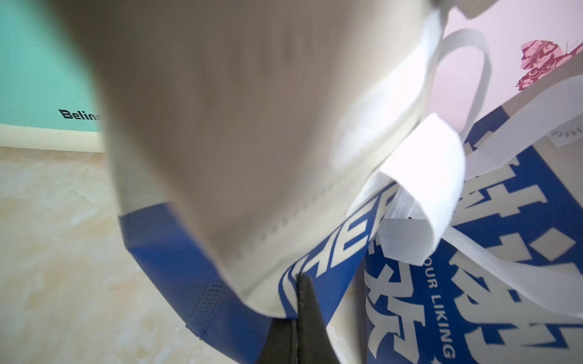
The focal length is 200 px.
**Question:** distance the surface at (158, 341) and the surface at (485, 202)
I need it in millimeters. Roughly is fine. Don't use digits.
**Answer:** Two hundred eighty millimetres

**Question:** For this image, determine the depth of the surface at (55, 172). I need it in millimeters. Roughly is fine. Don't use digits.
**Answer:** Two hundred thirty millimetres

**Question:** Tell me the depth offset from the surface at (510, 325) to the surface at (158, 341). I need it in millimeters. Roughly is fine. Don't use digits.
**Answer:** Sixty-three millimetres

